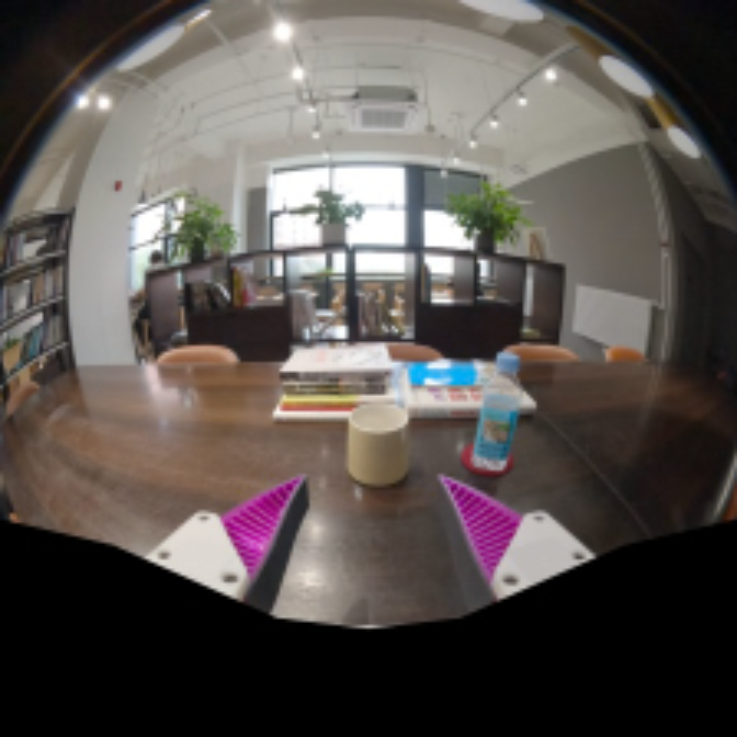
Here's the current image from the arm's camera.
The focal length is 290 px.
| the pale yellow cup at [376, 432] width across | 73 mm |
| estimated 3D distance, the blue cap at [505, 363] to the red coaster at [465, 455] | 167 mm |
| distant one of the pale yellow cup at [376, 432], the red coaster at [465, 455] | the red coaster |
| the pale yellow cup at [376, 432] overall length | 112 mm |
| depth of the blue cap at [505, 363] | 343 mm |
